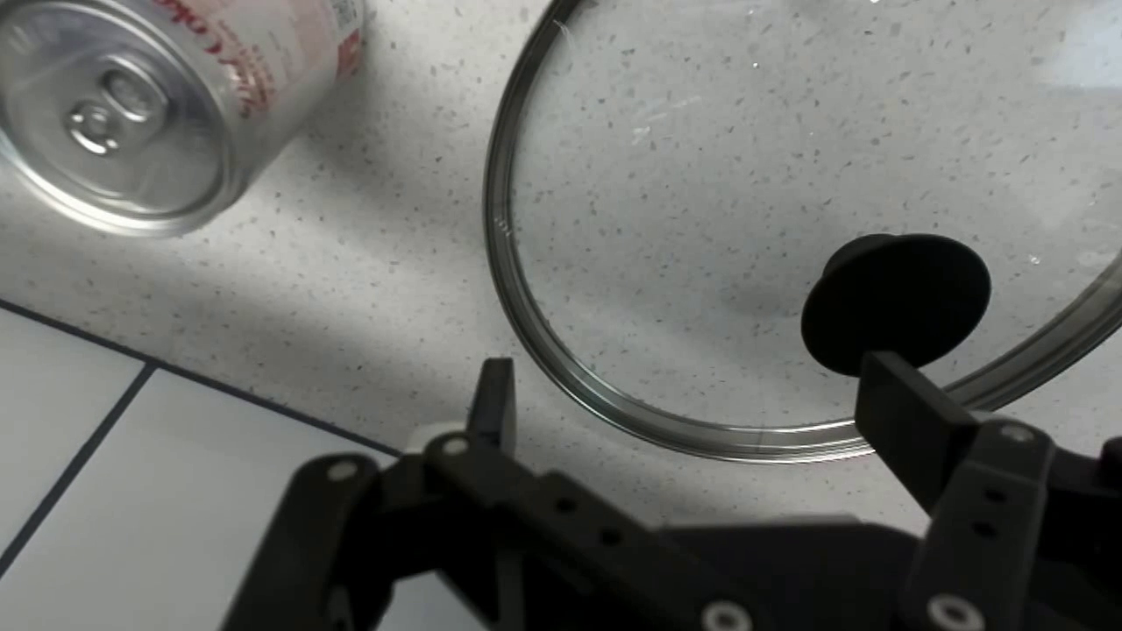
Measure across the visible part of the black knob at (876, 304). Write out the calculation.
Physical size ≈ 5.7 cm
Edge pixels: (805, 304), (987, 304)
Apparent size = 987 - 805 = 182 px
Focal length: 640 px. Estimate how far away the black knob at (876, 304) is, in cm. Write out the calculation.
Depth = focal length · physical size / apparent size = 640 · 5.7 / 182 = 20.0 cm
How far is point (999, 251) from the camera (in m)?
0.27
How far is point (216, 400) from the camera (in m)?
0.32
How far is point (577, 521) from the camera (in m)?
0.09
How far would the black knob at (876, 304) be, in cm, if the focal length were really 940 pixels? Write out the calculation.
Depth = focal length · physical size / apparent size = 940 · 5.7 / 182 = 29.4 cm
